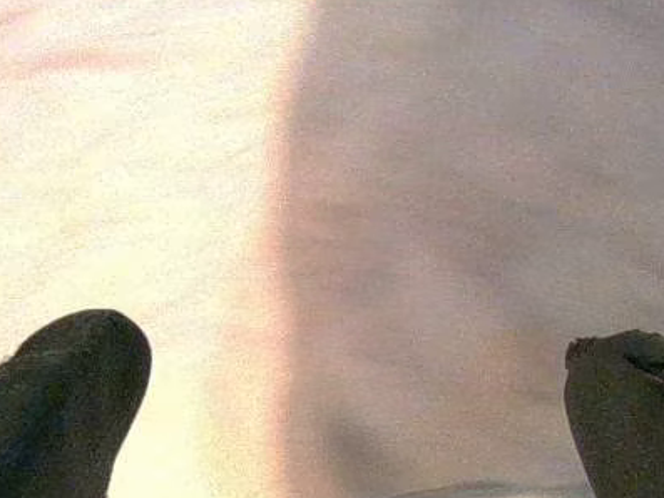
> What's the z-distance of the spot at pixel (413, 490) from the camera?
About 8.2 inches.
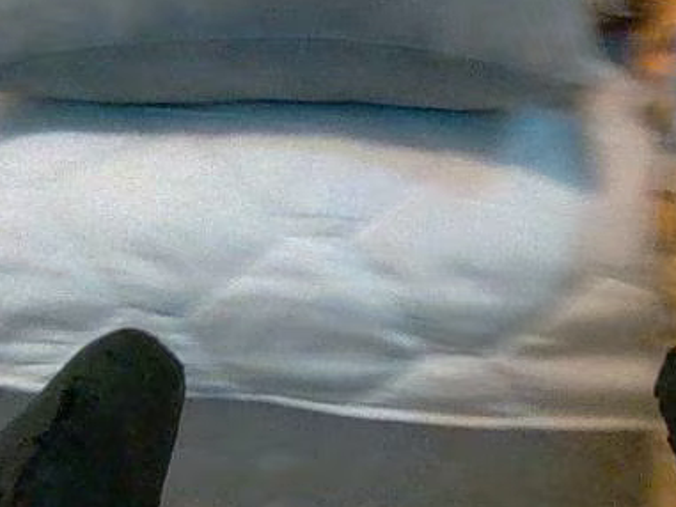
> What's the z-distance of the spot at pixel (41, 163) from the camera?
About 16.8 inches.
